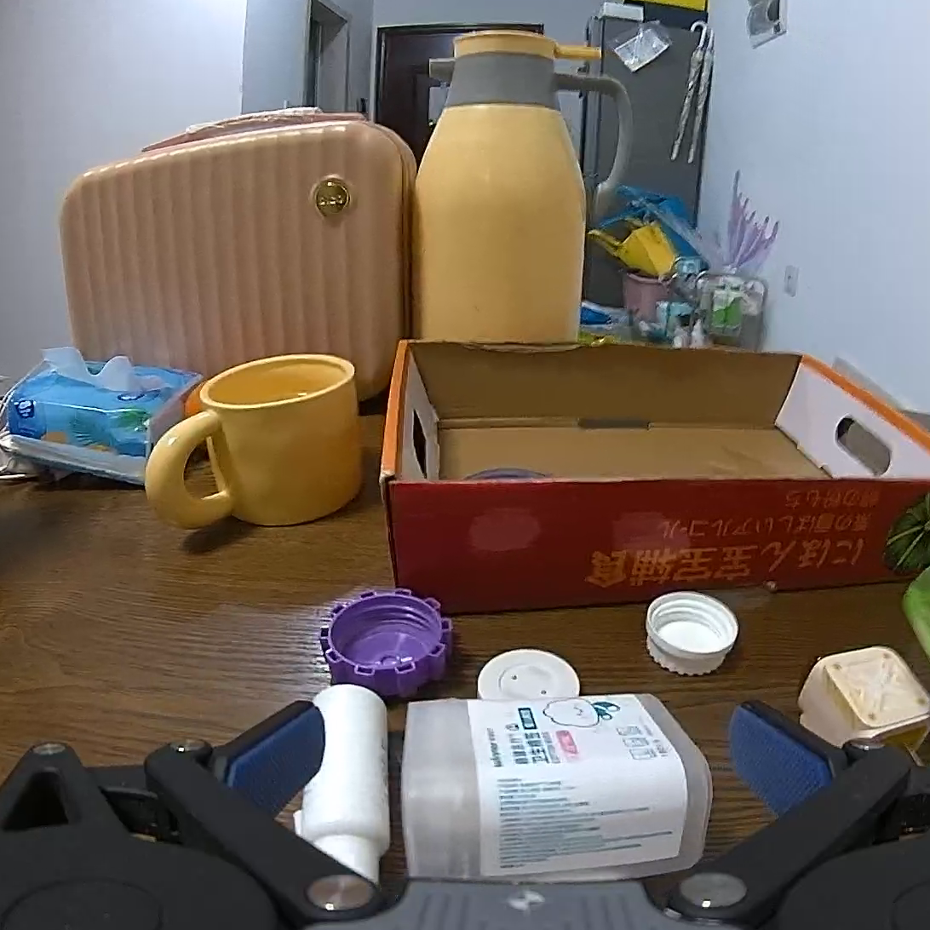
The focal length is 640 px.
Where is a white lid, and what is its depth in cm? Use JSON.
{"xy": [514, 675], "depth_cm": 25.4}
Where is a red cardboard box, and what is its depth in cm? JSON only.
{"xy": [585, 522], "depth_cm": 27.6}
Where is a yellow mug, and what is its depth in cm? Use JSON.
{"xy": [278, 421], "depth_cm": 32.4}
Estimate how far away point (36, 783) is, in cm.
7.1
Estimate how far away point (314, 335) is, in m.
0.459
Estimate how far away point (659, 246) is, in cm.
240.1
